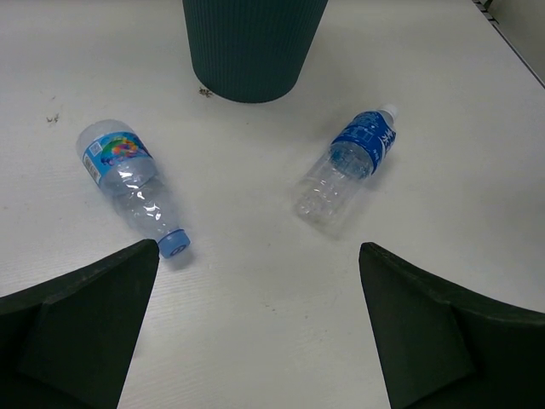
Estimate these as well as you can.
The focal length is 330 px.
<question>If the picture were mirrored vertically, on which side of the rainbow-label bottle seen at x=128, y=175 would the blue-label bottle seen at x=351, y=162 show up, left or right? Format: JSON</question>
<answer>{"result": "right"}</answer>
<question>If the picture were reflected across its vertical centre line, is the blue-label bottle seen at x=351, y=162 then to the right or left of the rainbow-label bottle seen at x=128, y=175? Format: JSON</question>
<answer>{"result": "left"}</answer>
